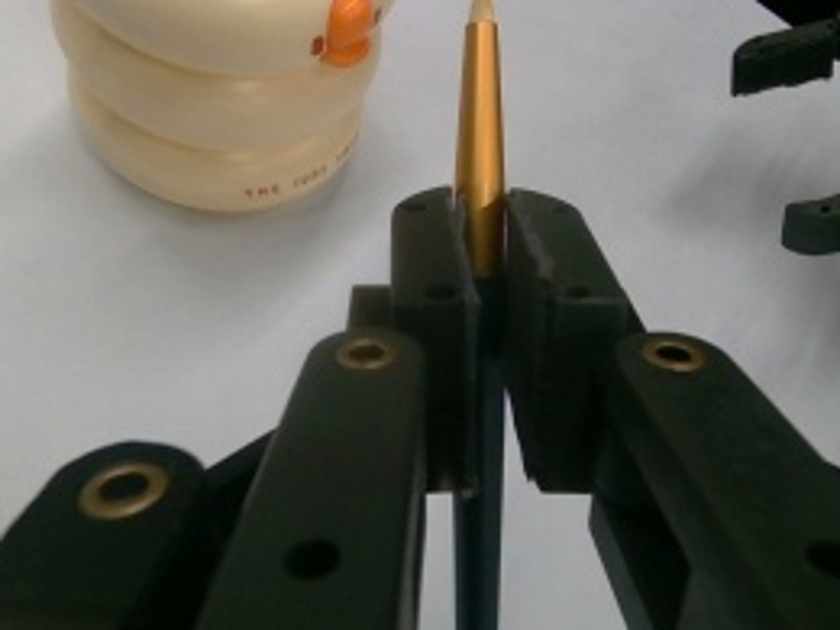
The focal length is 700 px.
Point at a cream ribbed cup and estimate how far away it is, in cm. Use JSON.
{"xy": [218, 56], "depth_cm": 18.2}
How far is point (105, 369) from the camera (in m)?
0.22
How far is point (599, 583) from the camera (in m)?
0.23
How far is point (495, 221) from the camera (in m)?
0.11
